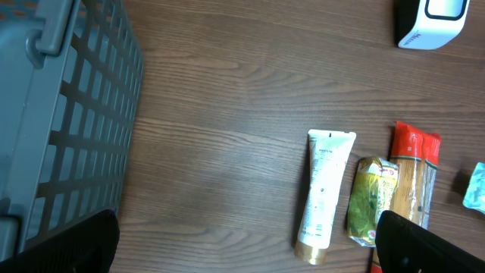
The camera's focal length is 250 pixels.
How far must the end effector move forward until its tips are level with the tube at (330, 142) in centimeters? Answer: About 28.2 centimeters
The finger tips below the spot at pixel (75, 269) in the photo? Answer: No
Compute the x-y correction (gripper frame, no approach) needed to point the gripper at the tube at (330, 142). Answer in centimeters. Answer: 14.0 centimeters to the right, then 11.1 centimeters down
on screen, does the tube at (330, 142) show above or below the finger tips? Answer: Above
